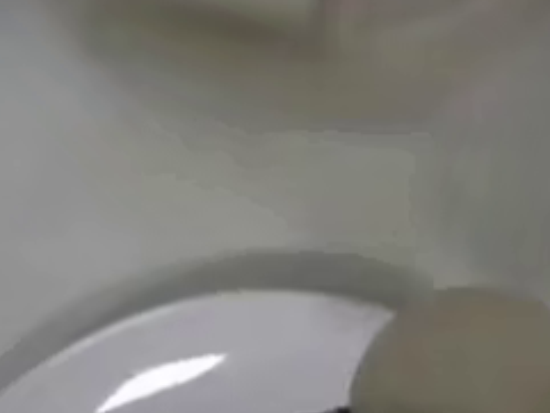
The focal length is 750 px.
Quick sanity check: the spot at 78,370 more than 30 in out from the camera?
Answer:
No
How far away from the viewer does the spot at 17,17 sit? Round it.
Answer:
17 in
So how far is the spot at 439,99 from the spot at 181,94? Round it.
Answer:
6 in
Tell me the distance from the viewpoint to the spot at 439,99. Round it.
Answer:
17 in
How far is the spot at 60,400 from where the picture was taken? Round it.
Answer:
14 in
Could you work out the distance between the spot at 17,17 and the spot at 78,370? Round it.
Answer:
8 in
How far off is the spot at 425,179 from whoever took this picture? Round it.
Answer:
16 in
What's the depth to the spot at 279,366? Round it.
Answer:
15 in
